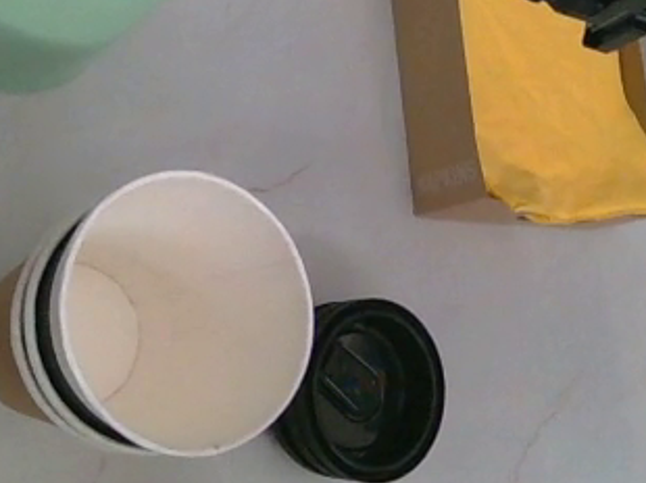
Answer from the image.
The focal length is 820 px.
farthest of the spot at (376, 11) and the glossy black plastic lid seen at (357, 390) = spot at (376, 11)
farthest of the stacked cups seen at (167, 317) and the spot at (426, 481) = spot at (426, 481)
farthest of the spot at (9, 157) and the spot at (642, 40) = spot at (642, 40)
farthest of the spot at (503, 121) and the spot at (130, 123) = spot at (503, 121)
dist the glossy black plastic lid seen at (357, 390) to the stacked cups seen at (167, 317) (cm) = 12.5
